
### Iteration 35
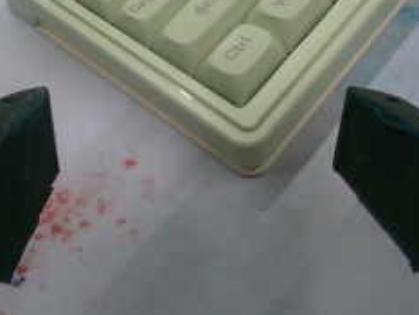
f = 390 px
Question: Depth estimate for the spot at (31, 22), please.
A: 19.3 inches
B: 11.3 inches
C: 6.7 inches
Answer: C: 6.7 inches

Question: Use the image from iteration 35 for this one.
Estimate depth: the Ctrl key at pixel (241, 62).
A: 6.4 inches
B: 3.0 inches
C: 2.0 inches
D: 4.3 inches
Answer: D: 4.3 inches

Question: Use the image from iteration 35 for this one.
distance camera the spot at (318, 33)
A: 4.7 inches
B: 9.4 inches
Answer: A: 4.7 inches


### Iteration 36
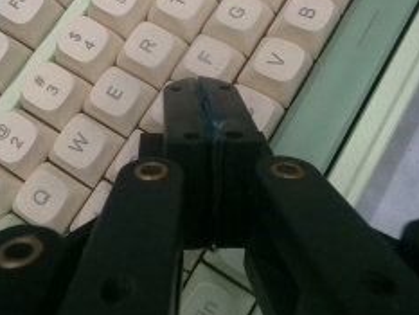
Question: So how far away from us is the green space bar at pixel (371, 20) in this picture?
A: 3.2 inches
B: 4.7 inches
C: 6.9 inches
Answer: B: 4.7 inches

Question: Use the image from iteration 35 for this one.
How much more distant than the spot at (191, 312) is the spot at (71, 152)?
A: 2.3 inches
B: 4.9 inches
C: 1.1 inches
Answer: C: 1.1 inches


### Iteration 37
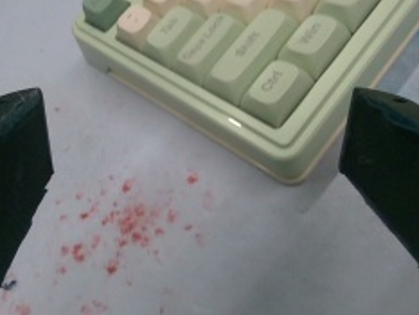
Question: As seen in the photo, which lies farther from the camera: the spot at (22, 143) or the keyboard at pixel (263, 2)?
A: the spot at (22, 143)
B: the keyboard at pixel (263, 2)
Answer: B: the keyboard at pixel (263, 2)

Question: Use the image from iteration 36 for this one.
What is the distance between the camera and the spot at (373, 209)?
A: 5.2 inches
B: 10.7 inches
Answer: A: 5.2 inches

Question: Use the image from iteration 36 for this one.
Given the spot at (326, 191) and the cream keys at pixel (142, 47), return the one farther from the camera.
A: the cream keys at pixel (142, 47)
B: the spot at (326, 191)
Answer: A: the cream keys at pixel (142, 47)

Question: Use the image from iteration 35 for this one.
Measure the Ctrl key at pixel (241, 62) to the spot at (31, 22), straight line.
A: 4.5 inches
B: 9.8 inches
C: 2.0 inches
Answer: A: 4.5 inches

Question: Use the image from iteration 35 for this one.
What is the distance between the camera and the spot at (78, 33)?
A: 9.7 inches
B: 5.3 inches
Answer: B: 5.3 inches

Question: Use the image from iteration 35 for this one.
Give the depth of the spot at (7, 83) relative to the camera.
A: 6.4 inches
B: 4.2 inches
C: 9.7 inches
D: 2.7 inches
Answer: A: 6.4 inches

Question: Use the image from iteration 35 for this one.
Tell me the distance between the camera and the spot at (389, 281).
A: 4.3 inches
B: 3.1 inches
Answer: A: 4.3 inches

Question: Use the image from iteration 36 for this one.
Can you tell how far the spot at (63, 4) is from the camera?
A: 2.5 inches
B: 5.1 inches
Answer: B: 5.1 inches

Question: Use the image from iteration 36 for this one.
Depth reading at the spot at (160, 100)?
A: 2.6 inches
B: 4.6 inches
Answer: B: 4.6 inches

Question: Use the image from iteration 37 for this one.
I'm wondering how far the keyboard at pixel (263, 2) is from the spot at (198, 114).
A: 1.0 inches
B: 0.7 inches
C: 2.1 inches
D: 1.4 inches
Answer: C: 2.1 inches

